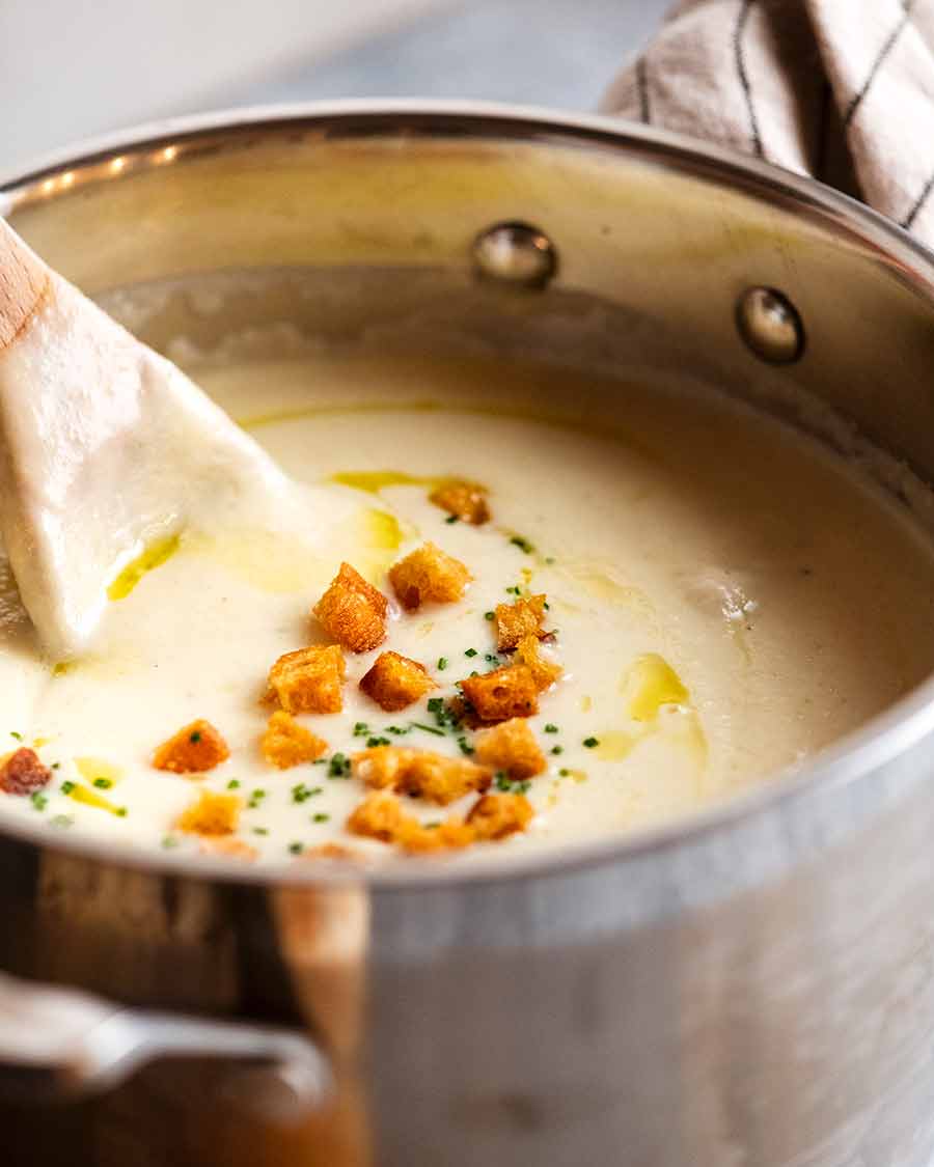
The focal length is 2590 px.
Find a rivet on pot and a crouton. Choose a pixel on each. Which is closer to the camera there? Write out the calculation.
Rivet on pot: pixel (515, 254), depth ≈ 46.9 cm
Crouton: pixel (420, 773), depth ≈ 37.0 cm
Depths: 37.0 < 46.9
Closer: crouton
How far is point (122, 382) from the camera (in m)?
0.41
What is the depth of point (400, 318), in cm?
48.4
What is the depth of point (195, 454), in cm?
42.3
